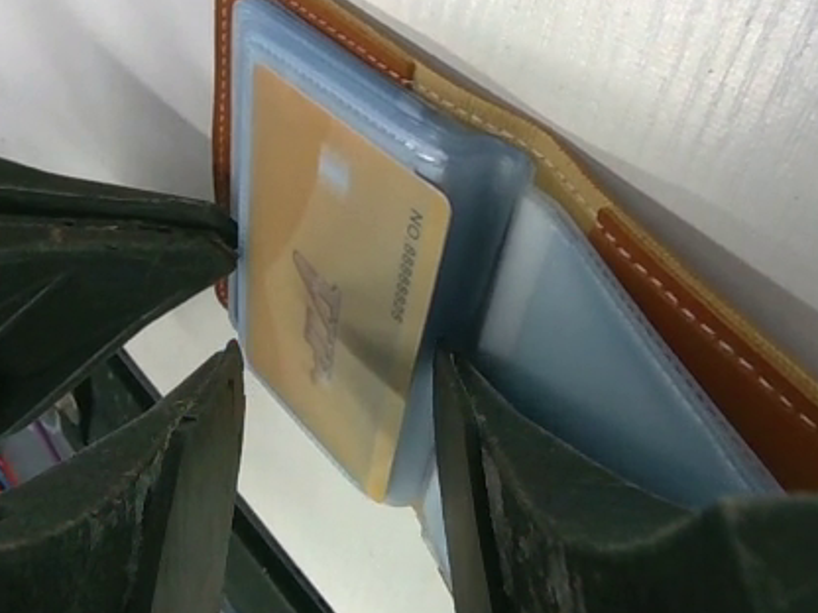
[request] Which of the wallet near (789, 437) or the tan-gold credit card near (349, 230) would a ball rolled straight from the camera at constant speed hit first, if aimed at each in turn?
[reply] The wallet
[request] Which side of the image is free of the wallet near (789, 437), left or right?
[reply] Left
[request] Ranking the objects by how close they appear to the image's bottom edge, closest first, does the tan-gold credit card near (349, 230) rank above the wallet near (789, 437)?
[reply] No
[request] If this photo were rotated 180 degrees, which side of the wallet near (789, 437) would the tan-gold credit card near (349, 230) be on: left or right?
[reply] Right
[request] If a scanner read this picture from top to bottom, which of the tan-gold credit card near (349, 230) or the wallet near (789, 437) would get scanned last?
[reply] The wallet
